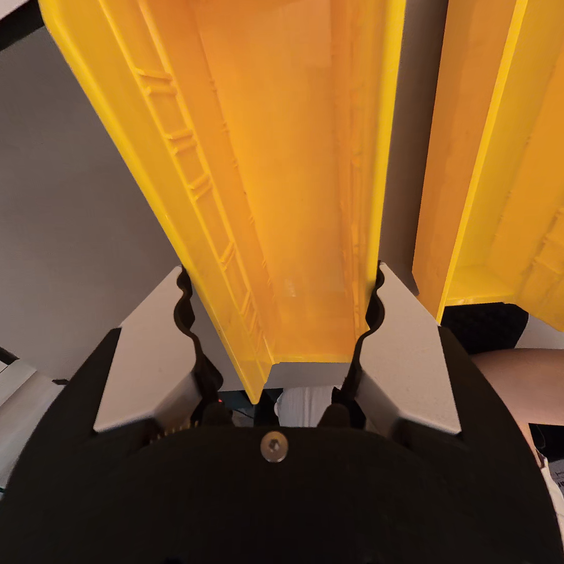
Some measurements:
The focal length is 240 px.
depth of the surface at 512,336 about 32.2 centimeters
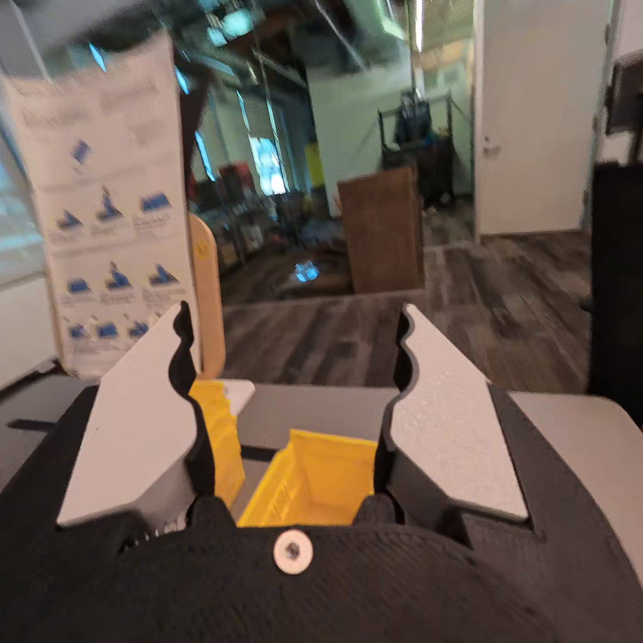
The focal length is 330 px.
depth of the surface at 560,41 about 297.4 centimeters
